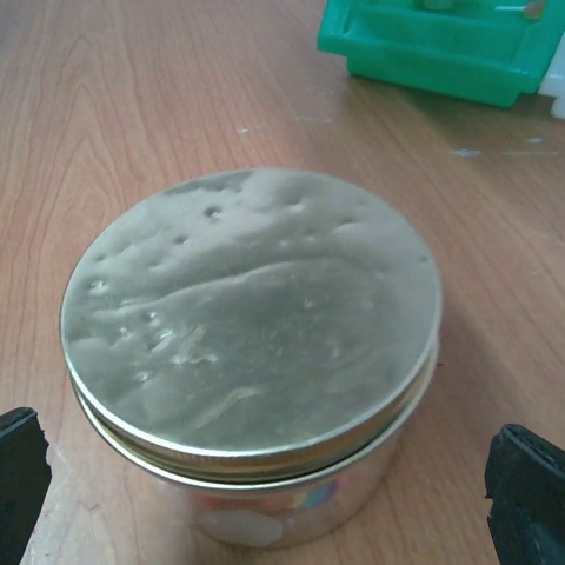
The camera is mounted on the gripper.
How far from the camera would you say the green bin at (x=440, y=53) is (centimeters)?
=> The camera is 23.7 cm from the green bin at (x=440, y=53).
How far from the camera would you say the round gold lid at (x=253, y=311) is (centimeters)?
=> The camera is 9.5 cm from the round gold lid at (x=253, y=311).
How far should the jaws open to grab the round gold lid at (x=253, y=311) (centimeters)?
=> Around 7.6 cm, I'd say.
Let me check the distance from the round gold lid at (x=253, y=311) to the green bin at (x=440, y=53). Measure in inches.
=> Just about 8.3 in.
